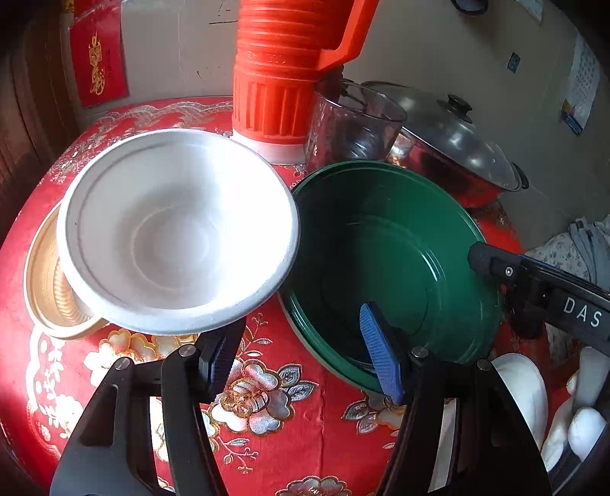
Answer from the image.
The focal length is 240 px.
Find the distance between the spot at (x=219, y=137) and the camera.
~13.7 cm
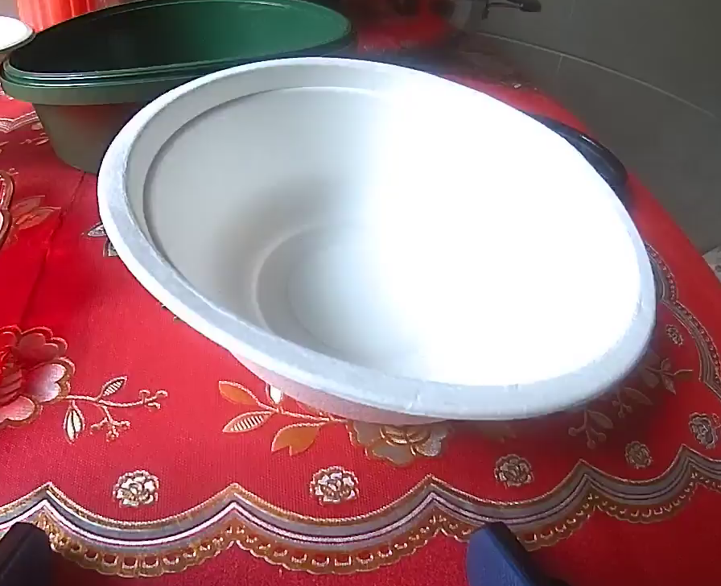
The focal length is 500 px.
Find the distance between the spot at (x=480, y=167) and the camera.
~16.7 cm
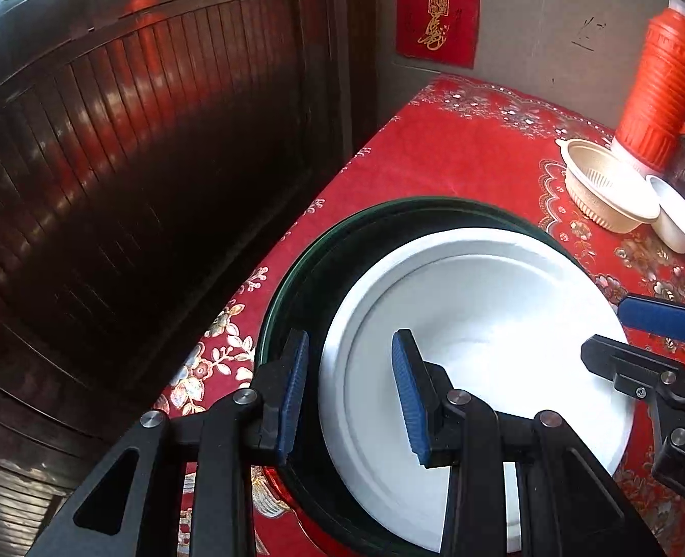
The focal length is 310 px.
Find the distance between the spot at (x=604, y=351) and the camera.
~9.4 cm
